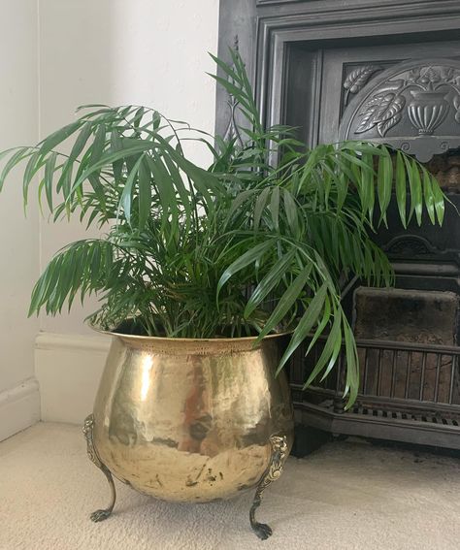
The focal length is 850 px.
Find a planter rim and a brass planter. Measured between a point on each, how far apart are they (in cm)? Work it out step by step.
Planter rim: at (185, 340), depth ≈ 144.8 cm
Brass planter: at (190, 418), depth ≈ 145.6 cm
Gap across the image ≈ 13.4 cm
Depth gap = 145.6 - 144.8 = 0.8 cm
Distance = sqrt(gap across the image^2 + depth gap^2) = sqrt(13.4^2 + 0.8^2) = 13.4 cm
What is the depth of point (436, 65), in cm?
174.4
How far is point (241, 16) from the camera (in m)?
1.851
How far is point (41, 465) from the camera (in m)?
1.833
